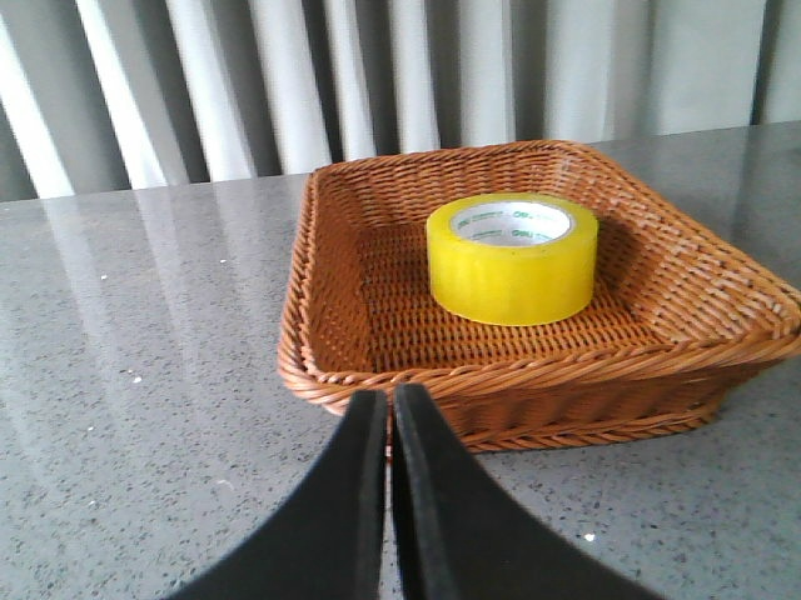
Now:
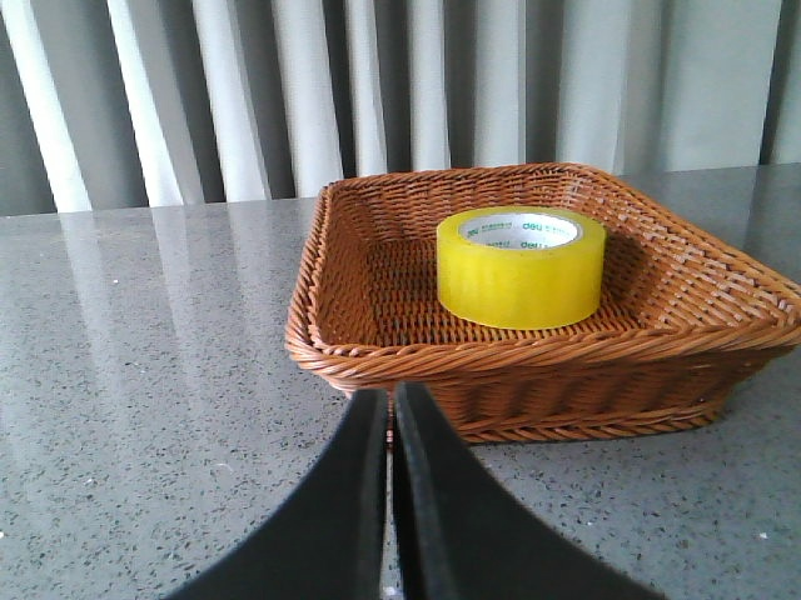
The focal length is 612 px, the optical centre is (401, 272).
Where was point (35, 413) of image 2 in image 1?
[33, 428]
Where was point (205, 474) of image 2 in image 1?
[207, 492]
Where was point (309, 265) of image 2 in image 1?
[299, 272]
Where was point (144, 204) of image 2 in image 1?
[127, 186]
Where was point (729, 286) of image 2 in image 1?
[723, 284]
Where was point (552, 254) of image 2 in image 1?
[545, 251]
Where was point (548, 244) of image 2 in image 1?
[540, 234]
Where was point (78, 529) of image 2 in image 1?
[84, 556]
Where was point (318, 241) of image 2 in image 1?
[306, 242]
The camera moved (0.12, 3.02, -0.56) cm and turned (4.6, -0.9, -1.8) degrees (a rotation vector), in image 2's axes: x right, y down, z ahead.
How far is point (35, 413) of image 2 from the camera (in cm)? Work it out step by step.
Same point in image 1: (33, 428)
Lens distortion: small
With the camera's turn undone = (33, 428) rotated by (-4.6, 0.9, 1.8) degrees = (32, 468)
Parallax in y = 468 − 413 = 55 px
Pixels from centre = 468 − 272 = 196 px
Depth = (focal length × move down − pixels from centre × move ahead) ÷ parallax = (612 × 3.02 − 196 × (-0.56)) ÷ 55 = (1848.24 − (-109.76)) ÷ 55 = 1958 ÷ 55 = 35.6 cm
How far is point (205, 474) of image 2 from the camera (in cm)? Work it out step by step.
Same point in image 1: (207, 492)
Lens distortion: small
With the camera's turn undone = (207, 492) rotated by (-4.6, 0.9, 1.8) degrees = (204, 542)
Parallax in y = 542 − 474 = 68 px
Pixels from centre = 542 − 272 = 270 px
Depth = (focal length × move down − pixels from centre × move ahead) ÷ parallax = (612 × 3.02 − 270 × (-0.56)) ÷ 68 = (1848.24 − (-151.2)) ÷ 68 = 1999.44 ÷ 68 = 29.4 cm
